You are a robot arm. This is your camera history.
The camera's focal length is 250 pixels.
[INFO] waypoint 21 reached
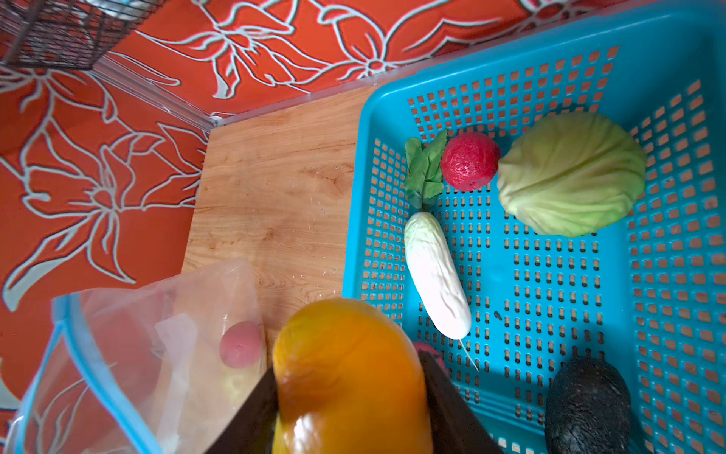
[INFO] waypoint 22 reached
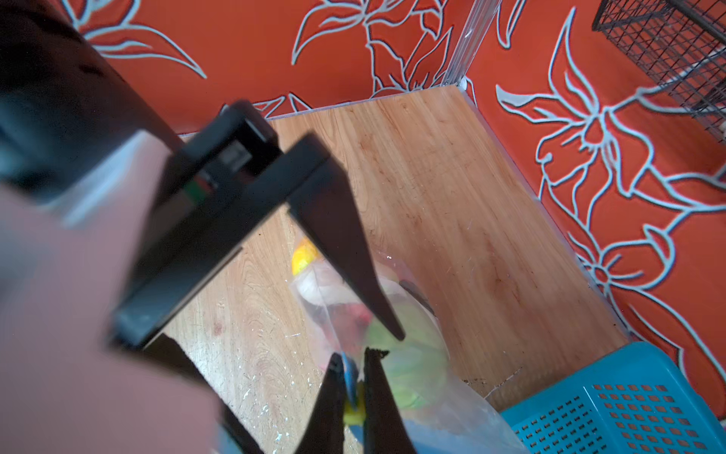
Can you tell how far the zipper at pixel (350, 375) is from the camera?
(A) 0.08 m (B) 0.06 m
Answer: (A) 0.08 m
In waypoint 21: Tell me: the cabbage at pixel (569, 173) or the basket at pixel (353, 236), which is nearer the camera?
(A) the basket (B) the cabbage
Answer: (B) the cabbage
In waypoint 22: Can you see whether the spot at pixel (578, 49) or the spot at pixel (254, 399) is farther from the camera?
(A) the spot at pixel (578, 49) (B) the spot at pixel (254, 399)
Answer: (A) the spot at pixel (578, 49)
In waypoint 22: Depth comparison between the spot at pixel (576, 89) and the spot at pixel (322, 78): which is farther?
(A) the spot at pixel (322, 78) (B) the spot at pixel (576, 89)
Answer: (A) the spot at pixel (322, 78)
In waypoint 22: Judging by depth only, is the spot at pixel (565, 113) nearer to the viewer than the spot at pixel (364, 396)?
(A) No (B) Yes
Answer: (A) No
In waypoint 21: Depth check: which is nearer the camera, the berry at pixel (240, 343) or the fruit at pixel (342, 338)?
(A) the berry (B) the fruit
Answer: (B) the fruit
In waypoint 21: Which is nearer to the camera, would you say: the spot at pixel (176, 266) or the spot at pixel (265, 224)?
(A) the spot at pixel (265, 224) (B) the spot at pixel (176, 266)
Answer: (A) the spot at pixel (265, 224)
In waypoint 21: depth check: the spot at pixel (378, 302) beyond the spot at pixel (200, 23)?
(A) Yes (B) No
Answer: (B) No
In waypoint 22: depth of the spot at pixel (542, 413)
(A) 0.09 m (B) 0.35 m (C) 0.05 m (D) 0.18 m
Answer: (B) 0.35 m
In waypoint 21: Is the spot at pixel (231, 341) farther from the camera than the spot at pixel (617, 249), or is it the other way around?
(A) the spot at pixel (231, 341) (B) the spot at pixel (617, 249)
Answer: (A) the spot at pixel (231, 341)
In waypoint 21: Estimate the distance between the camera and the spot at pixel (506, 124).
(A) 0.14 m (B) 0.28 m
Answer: (B) 0.28 m
